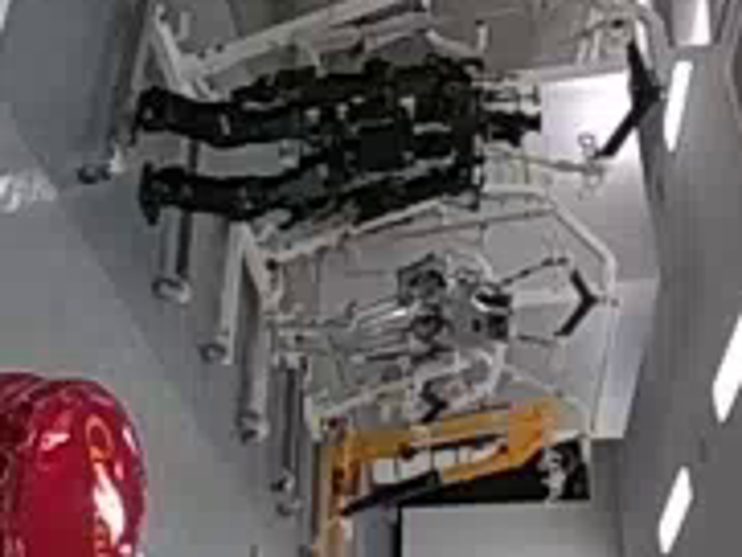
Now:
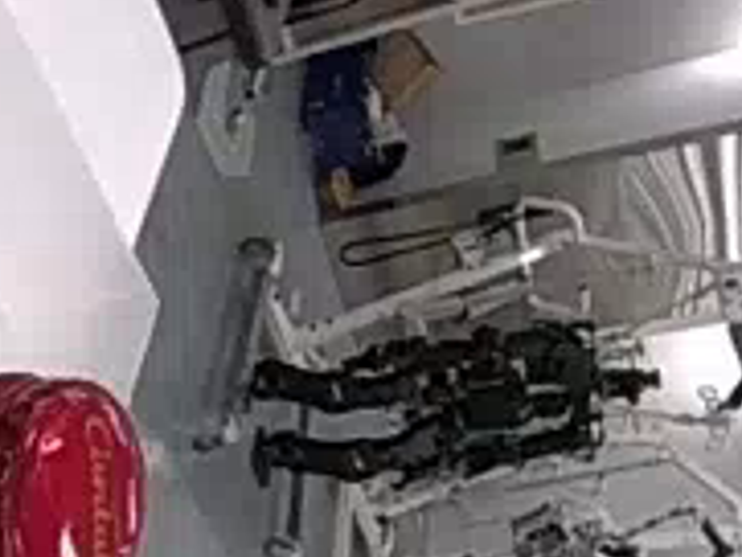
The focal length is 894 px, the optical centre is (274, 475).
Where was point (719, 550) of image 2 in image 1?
[585, 300]
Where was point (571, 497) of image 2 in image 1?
[454, 247]
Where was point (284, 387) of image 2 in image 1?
[173, 119]
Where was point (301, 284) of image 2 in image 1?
[190, 3]
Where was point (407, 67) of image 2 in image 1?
out of view
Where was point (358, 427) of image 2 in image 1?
[247, 164]
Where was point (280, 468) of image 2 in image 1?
[169, 206]
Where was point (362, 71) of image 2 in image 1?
out of view
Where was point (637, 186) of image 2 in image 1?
out of view
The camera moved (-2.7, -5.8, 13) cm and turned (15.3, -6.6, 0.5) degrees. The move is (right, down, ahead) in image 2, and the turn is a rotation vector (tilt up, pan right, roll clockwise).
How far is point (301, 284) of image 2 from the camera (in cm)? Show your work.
Same point in image 1: (190, 3)
Lens distortion: small
With the camera's turn undone = (190, 3) rotated by (-15.3, 6.6, -0.5) degrees = (294, 278)
Disparity in x = 294 − 301 = -7 px, too small to triangulate
Estimated depth ≈ 389.1 cm
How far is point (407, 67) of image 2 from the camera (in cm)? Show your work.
Same point in image 1: out of view, so can't triangulate
Estimated depth ≈ 394.1 cm
